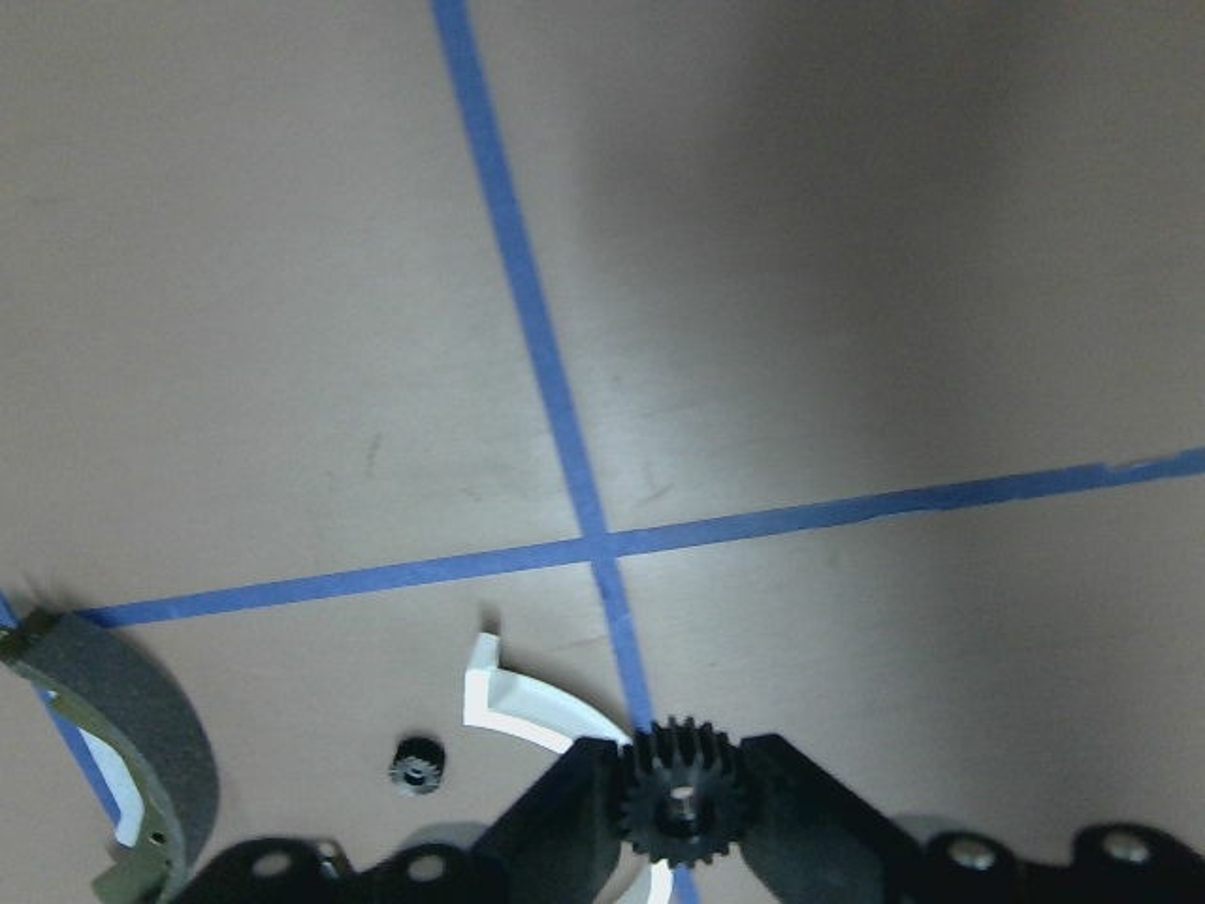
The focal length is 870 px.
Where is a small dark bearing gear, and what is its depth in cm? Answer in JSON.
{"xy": [684, 805], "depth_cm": 12.5}
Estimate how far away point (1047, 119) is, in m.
0.250
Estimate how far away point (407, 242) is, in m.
0.275
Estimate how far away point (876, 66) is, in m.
0.247
